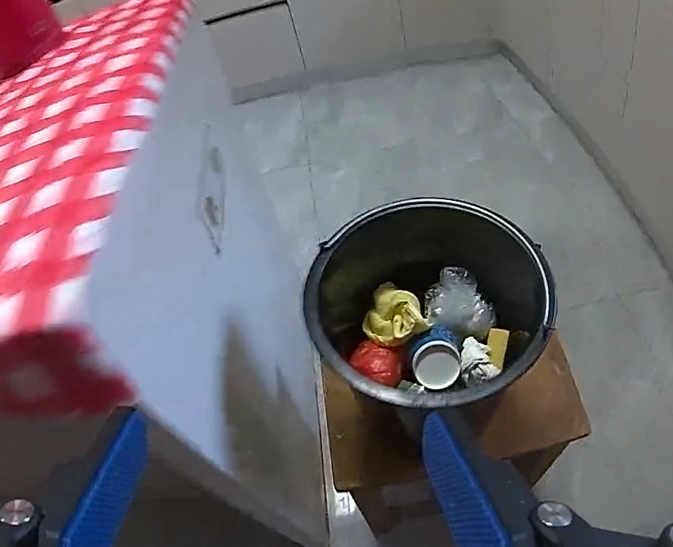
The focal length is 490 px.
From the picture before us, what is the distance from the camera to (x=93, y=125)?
37.9cm

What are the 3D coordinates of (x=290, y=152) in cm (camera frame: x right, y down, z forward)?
(-16.5, -44.4, 175.0)

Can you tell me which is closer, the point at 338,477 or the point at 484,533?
the point at 484,533

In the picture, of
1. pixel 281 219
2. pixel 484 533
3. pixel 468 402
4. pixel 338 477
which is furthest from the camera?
pixel 281 219

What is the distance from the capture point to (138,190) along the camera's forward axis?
35.2 cm

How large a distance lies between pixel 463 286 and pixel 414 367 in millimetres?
113

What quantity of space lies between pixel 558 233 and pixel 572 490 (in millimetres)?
731

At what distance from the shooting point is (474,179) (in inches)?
59.31

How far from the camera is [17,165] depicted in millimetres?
371

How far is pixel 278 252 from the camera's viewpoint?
1022 millimetres

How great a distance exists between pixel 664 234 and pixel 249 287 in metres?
1.137

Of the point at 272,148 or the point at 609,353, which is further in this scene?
the point at 272,148

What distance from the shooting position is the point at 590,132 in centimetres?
141.9

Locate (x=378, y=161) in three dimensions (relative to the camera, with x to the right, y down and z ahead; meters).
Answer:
(0.146, -0.381, 1.634)

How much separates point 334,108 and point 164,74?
1.504 metres

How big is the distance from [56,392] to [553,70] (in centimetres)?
177.4

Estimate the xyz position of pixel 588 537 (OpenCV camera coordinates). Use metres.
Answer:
(0.047, 0.046, 0.069)

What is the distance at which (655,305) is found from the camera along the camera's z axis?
1114mm

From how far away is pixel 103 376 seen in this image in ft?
0.917

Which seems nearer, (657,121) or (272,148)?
(657,121)

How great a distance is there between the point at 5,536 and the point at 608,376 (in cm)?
122.5

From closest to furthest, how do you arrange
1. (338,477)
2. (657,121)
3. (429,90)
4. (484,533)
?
1. (484,533)
2. (338,477)
3. (657,121)
4. (429,90)

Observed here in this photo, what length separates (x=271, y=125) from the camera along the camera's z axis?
6.179 feet
